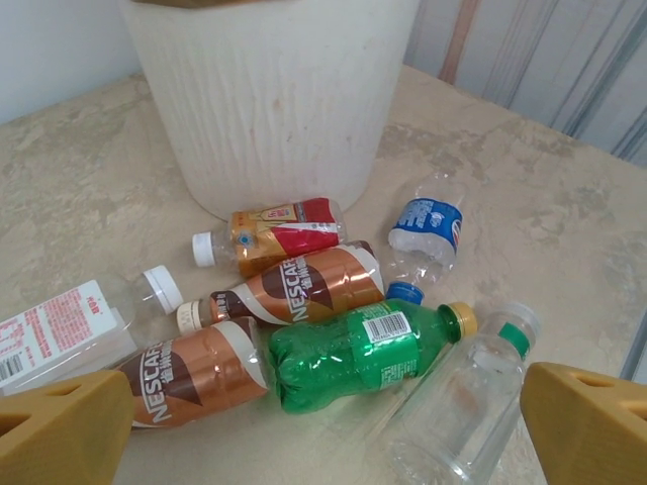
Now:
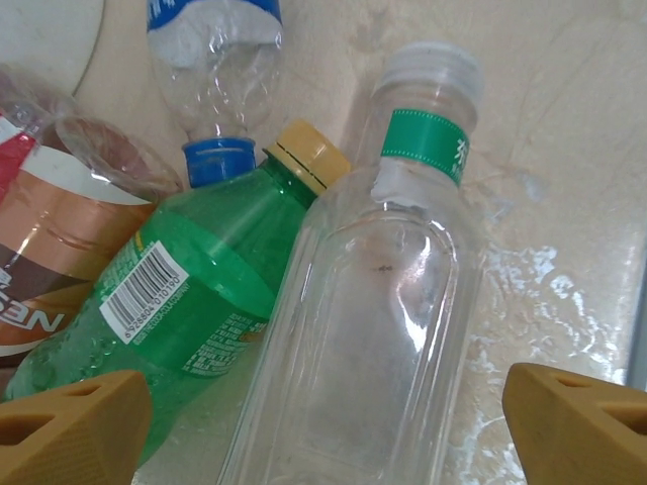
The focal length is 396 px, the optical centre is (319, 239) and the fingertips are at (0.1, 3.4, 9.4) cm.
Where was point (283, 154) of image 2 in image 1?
[455, 310]
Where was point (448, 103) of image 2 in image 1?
[526, 329]
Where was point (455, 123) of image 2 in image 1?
[527, 338]
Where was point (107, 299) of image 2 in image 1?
[367, 321]
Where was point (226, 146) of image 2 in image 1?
[414, 291]
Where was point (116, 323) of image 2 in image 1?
[370, 332]
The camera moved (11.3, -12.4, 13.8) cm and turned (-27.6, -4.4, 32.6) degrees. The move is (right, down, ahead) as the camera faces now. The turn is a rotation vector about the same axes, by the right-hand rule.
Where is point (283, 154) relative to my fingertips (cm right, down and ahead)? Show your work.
In image 1: (455, 310)
Lens distortion: small
Without the rotation = (455, 310) rotated by (27.6, 4.4, -32.6) degrees = (463, 18)
Shift in x = 463 − 283 = 180 px
Pixels from centre = 463 − 319 = 144 px
Depth = (focal length × move right − pixels from centre × move ahead) ÷ shift = (396 × 11.3 − 144 × 13.8) ÷ 180 = (4474.8 − 1987.2) ÷ 180 = 2487.6 ÷ 180 = 13.8 cm
Right of the camera = (x − centre x) × depth ÷ focal length = (283 − 319) × 13.8 ÷ 396 = -1.3 cm
Down from the camera = (y − centre y) × depth ÷ focal length = (154 − 239) × 13.8 ÷ 396 = -3.0 cm
Offset = (right, down, depth) − fingertips = (-1.3, -3.0, 13.8) − (0.1, 3.4, 9.4) = (-1.4, -6.4, 4.4) cm
Between the fingers? no
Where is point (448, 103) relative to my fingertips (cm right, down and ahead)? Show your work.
In image 1: (526, 329)
Lens distortion: small
Without the rotation = (526, 329) rotated by (27.6, 4.4, -32.6) degrees = (545, -11)
Shift in y = -11 − 103 = -114 px
Pixels from centre = -11 − 239 = -250 px
Depth = (focal length × move down − pixels from centre × move ahead) ÷ shift = (396 × (-12.4) − (-250) × 13.8) ÷ (-114) = (-4910.4 − (-3450)) ÷ (-114) = -1460.4 ÷ (-114) = 12.8 cm
Right of the camera = (x − centre x) × depth ÷ focal length = (448 − 319) × 12.8 ÷ 396 = 4.2 cm
Down from the camera = (y − centre y) × depth ÷ focal length = (103 − 239) × 12.8 ÷ 396 = -4.4 cm
Offset = (right, down, depth) − fingertips = (4.2, -4.4, 12.8) − (0.1, 3.4, 9.4) = (4.1, -7.8, 3.4) cm
Between the fingers? no
